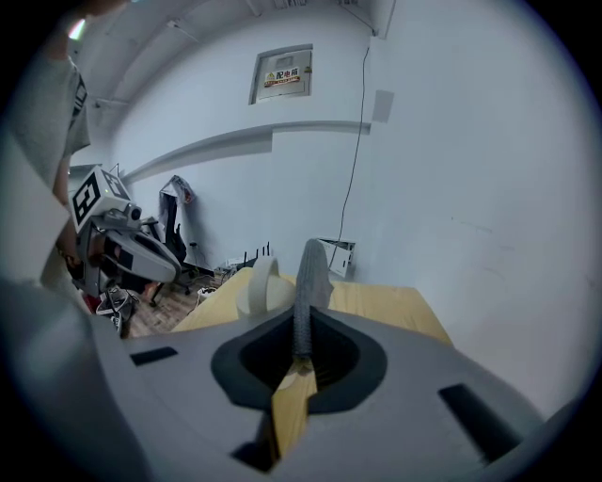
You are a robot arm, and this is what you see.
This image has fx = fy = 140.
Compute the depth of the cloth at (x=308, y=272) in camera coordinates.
11.5cm.
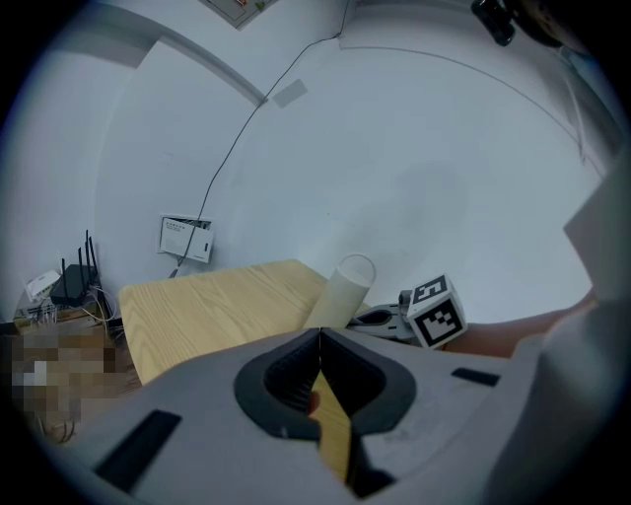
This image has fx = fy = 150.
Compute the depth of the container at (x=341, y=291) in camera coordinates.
19.6cm.
